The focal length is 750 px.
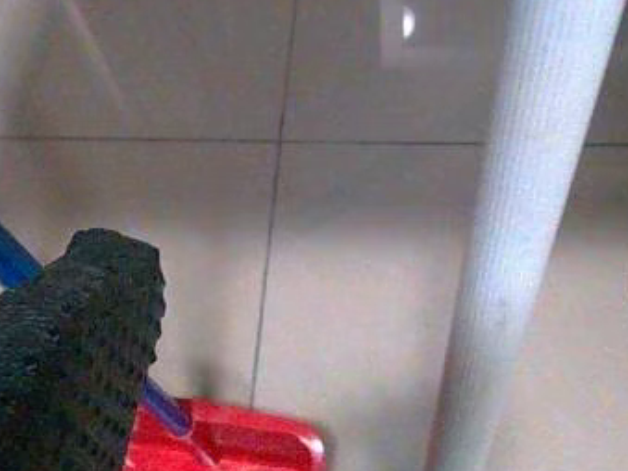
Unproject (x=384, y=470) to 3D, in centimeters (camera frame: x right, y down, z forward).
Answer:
(6.1, 20.1, 65.1)

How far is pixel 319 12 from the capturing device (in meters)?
0.880

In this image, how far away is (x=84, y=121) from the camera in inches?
33.38

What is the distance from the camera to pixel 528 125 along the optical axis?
0.136 m

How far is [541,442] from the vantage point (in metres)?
0.641

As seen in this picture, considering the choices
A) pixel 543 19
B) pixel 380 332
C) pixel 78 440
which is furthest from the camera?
pixel 380 332

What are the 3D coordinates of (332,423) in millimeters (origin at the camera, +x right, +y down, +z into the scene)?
(17, 167, 677)

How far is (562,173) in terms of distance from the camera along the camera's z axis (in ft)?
0.480

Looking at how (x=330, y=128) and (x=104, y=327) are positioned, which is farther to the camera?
(x=330, y=128)

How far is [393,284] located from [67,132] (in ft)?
1.332

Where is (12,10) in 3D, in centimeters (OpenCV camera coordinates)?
(-36.6, -27.4, 90.4)

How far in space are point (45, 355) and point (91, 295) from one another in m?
0.012

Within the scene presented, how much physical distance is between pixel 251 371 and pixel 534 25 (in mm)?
619

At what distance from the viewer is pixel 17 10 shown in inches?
35.56

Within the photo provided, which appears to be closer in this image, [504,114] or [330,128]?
[504,114]

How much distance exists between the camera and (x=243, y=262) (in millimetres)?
768

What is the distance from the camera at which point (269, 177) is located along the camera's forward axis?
0.804m

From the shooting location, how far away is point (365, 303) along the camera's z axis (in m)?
0.730

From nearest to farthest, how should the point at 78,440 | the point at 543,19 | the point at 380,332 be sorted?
the point at 78,440 < the point at 543,19 < the point at 380,332

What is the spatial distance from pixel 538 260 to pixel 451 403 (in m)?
0.064

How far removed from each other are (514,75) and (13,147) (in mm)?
792

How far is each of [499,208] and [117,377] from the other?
91mm
